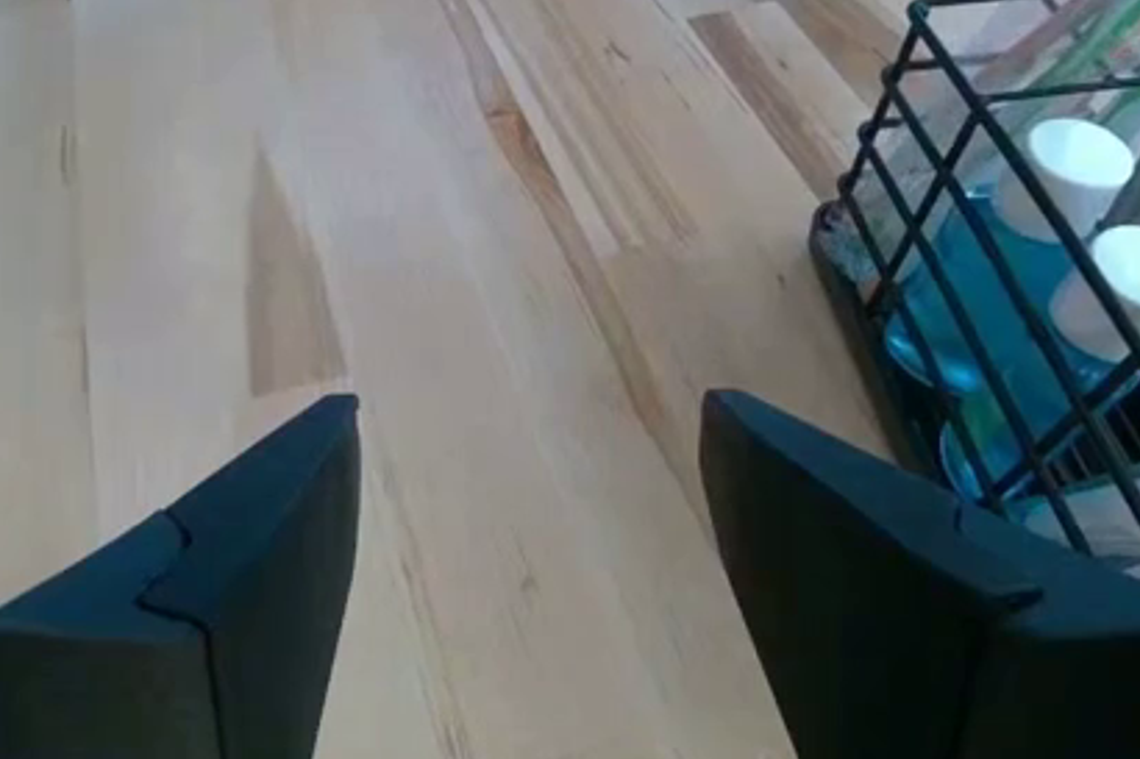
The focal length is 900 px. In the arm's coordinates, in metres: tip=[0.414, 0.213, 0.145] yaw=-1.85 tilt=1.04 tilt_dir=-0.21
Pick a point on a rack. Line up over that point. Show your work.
Rack: pixel (1099, 451)
Going straight down, the gripper lands at: (563, 716)
Offset right in the image ~ 0.116 m
Offset up in the image ~ 0.034 m
Image right, in the arm's axes = (cos(yaw), sin(yaw)) = (cos(-1.85), sin(-1.85)) = (-0.276, -0.961)
Image up, in the arm's axes = (-sin(yaw), cos(yaw)) = (0.961, -0.276)
Move = offset right * image right + offset up * image up = 0.116 * (-0.276, -0.961) + 0.034 * (0.961, -0.276) = (0.001, -0.121) m
New position = tip + move = (0.414, 0.213) + (0.001, -0.121) = (0.415, 0.092) m
Distance to move = sqrt(0.001**2 + (-0.121)**2) = 0.121 m
Lined up to begin with (within 0.02 m)? 0.121 >= 0.02, so no
